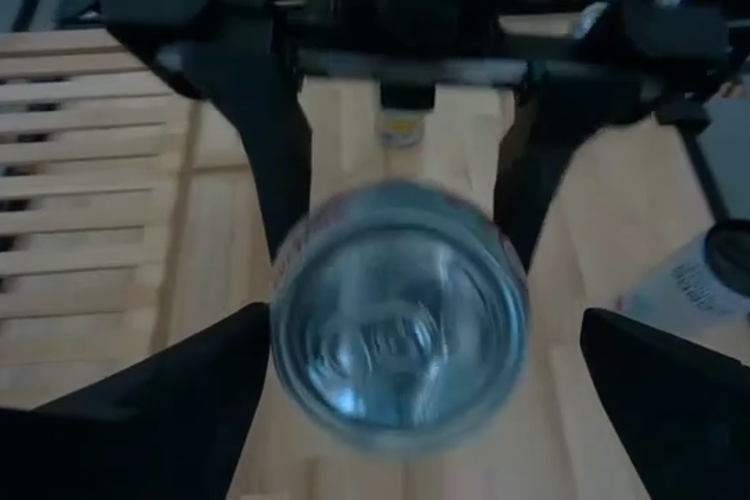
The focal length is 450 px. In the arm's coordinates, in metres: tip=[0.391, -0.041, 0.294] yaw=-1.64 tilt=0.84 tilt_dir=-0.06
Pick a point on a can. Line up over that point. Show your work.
Can: pixel (396, 320)
Spot straight below the gripper: (440, 332)
Offset right in the image ≈ -0.011 m
Offset up in the image ≈ -0.002 m
Image right, in the arm's axes = (cos(yaw), sin(yaw)) = (cos(-1.64), sin(-1.64)) = (-0.069, -0.998)
Image up, in the arm's axes = (-sin(yaw), cos(yaw)) = (0.998, -0.069)
Move = offset right × image right + offset up × image up = -0.011 × (-0.069, -0.998) + (-0.002) × (0.998, -0.069) = (-0.001, 0.011) m
New position = tip + move = (0.391, -0.041) + (-0.001, 0.011) = (0.390, -0.030) m
Distance to move = √((-0.001)² + 0.011²) = 0.011 m
Lined up before moving (within 0.02 m)? 0.011 < 0.02, so yes
